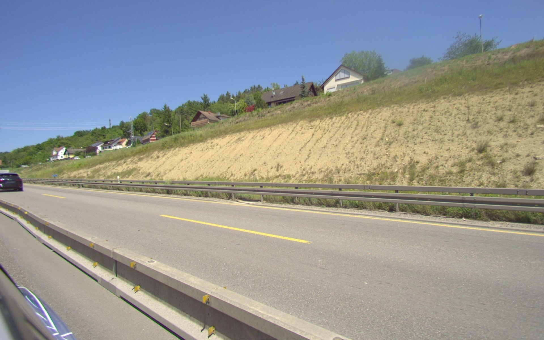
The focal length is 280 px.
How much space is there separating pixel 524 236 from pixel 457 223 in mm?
1355

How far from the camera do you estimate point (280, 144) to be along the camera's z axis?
73.3ft

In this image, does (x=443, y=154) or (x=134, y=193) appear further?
(x=134, y=193)

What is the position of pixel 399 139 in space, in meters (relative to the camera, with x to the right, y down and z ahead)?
(7.49, -1.64, 16.06)

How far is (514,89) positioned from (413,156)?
7409 millimetres

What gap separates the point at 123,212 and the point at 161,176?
18.5 metres

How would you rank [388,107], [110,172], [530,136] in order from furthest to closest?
[110,172] → [388,107] → [530,136]

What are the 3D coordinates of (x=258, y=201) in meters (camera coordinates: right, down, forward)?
(-0.43, 1.51, 13.37)

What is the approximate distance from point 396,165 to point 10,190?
30111 millimetres

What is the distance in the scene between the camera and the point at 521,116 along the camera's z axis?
1331cm

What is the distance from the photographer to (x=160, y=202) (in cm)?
1445

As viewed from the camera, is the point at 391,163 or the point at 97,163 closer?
the point at 391,163

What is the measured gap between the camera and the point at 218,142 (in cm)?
3007

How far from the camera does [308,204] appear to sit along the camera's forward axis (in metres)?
11.2

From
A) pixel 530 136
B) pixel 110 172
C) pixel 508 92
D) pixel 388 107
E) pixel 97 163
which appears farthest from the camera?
pixel 97 163

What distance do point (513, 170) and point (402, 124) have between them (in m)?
7.04

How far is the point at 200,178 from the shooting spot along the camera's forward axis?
23.5 m

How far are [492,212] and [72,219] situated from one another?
12.5 m

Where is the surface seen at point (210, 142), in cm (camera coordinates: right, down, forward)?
(-641, -289, 3150)

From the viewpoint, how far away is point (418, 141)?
15159mm

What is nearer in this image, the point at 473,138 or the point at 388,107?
the point at 473,138

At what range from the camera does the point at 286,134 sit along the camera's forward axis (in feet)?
77.4

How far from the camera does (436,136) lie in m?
14.7
